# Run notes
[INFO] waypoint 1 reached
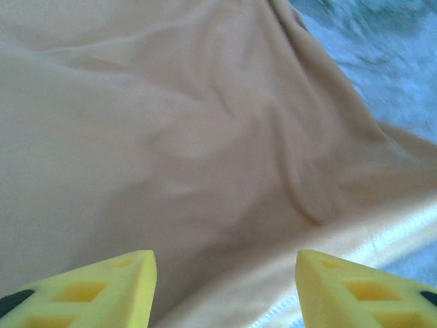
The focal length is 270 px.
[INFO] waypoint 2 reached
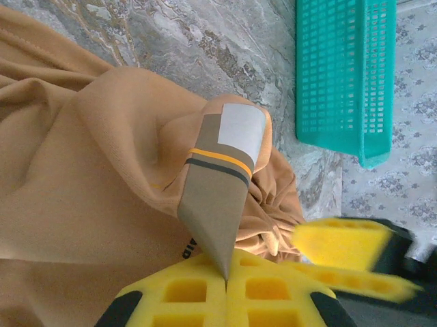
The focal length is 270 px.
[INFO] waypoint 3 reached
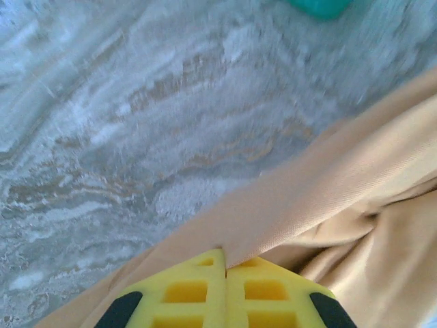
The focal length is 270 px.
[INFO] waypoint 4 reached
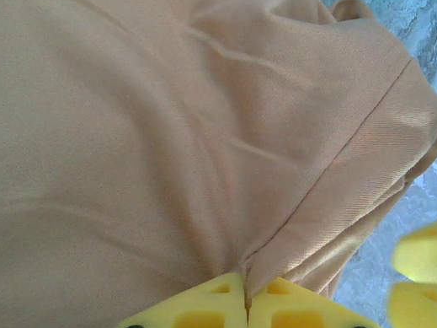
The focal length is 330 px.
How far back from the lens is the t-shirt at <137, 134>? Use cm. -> 11.1
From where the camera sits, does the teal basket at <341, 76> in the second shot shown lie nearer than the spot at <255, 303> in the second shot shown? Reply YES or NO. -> NO
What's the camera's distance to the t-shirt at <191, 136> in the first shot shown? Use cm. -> 19.0
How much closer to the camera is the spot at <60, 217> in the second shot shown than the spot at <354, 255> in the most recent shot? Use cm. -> 13.4
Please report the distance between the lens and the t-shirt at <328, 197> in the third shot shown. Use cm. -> 10.1
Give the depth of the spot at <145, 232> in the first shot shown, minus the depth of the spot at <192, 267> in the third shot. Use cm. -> 8.8
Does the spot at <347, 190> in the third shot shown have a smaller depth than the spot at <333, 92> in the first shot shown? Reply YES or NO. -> YES
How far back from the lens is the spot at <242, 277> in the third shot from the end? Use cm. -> 7.0
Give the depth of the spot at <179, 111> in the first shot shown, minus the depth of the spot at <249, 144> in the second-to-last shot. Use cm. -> -6.7
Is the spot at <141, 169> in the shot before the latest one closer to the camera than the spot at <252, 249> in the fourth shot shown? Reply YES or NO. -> NO
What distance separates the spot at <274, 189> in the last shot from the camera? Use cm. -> 10.3
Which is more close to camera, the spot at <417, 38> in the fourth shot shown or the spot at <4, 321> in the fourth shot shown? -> spot at <4, 321> in the fourth shot shown
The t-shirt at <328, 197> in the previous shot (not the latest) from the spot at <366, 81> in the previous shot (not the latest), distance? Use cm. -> 21.8
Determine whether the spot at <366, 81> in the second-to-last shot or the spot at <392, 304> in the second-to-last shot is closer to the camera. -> spot at <392, 304> in the second-to-last shot
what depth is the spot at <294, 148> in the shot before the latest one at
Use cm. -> 25.4
